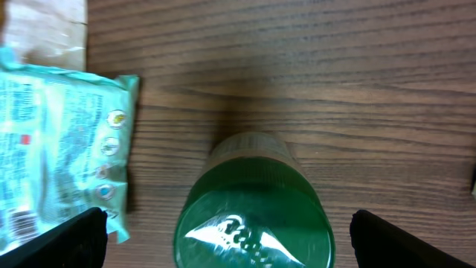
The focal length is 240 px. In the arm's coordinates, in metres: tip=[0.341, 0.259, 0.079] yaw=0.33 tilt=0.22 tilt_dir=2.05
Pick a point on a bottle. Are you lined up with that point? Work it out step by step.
Bottle: at (253, 224)
Spot straight below the gripper: (235, 221)
Error right in the image ≈ 0.007 m
Error up in the image ≈ 0.002 m
Image right, in the arm's axes = (cos(yaw), sin(yaw)) = (cos(0.33), sin(0.33)) = (0.946, 0.324)
Image up, in the arm's axes = (-sin(yaw), cos(yaw)) = (-0.324, 0.946)
Move = error right × image right + error up × image up = 0.007 × (0.946, 0.324) + 0.002 × (-0.324, 0.946) = (0.006, 0.004) m
Goal = tip + move = (0.341, 0.259) + (0.006, 0.004) = (0.347, 0.263) m
Length of the move = √(0.006² + 0.004²) = 0.007 m
Lined up (within 0.02 m)? 0.007 < 0.02, so yes
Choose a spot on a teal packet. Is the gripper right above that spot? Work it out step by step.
Teal packet: at (67, 108)
Spot straight below the gripper: (235, 221)
Error right in the image ≈ -0.095 m
Error up in the image ≈ 0.039 m
Image right, in the arm's axes = (cos(yaw), sin(yaw)) = (cos(0.33), sin(0.33)) = (0.946, 0.324)
Image up, in the arm's axes = (-sin(yaw), cos(yaw)) = (-0.324, 0.946)
Move = error right × image right + error up × image up = -0.095 × (0.946, 0.324) + 0.039 × (-0.324, 0.946) = (-0.103, 0.006) m
Goal = tip + move = (0.341, 0.259) + (-0.103, 0.006) = (0.238, 0.265) m
Length of the move = √((-0.103)² + 0.006²) = 0.103 m
Lined up (within 0.02 m)? 0.103 ≥ 0.02, so no
